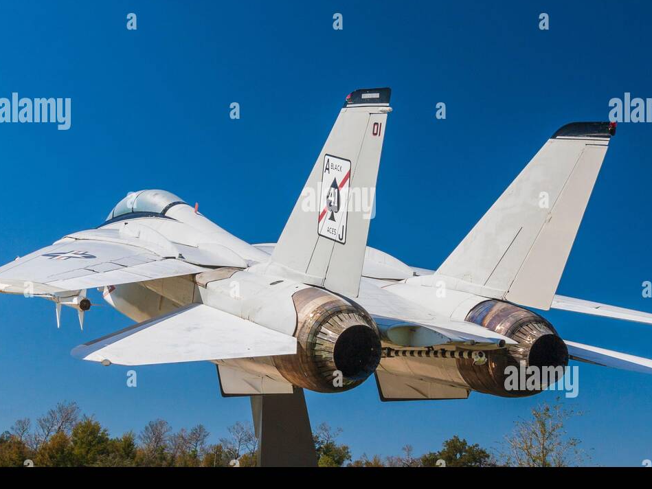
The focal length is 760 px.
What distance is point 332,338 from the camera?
24.7 feet

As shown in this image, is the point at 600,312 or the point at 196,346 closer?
the point at 196,346

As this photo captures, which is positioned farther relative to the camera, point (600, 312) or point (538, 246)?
point (600, 312)

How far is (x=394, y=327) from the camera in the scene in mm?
8511

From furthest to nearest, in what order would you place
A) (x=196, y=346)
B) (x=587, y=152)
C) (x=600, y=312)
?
(x=600, y=312) > (x=587, y=152) > (x=196, y=346)

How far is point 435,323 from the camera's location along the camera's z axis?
874cm

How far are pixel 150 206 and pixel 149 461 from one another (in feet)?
47.7

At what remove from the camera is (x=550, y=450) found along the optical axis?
67.8 ft

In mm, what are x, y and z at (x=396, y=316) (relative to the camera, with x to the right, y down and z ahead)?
(819, 846, 8884)

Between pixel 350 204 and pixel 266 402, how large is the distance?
162 inches

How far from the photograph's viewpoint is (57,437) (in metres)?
22.9

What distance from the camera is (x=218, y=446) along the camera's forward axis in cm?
2628

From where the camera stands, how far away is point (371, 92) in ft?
27.0

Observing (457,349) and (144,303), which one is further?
(144,303)

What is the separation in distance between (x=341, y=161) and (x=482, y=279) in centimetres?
263

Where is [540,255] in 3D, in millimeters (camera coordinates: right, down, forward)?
(2654, 140, 9374)

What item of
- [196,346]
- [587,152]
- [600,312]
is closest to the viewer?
[196,346]

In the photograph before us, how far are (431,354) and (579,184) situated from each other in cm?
277

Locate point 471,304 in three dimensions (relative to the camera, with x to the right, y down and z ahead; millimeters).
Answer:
(1768, 729, 9210)

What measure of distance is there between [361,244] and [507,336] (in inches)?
76.0

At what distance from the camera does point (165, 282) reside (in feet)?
34.7

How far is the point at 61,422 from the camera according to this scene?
27.4 meters

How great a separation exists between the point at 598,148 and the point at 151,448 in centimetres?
2148
